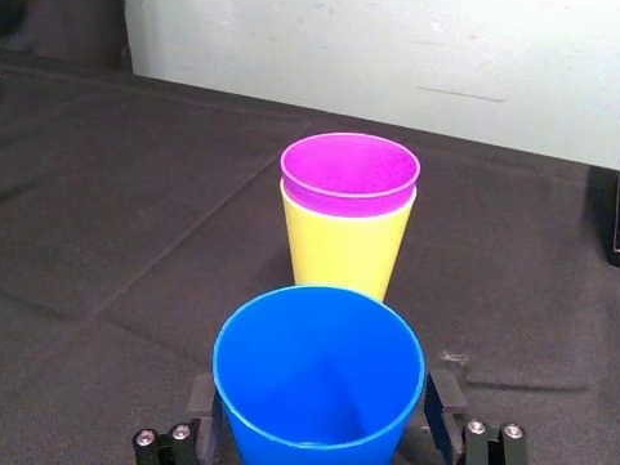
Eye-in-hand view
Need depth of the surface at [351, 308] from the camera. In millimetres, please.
183
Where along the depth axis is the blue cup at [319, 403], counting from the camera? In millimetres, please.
209
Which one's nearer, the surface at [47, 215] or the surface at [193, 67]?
surface at [47, 215]
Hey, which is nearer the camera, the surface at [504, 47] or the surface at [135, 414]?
surface at [135, 414]
